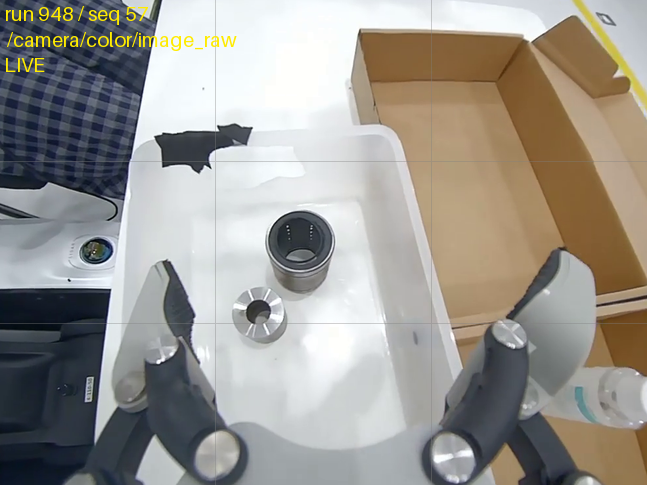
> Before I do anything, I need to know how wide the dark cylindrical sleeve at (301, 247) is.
4.7 cm.
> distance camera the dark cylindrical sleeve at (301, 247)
26.4 cm.
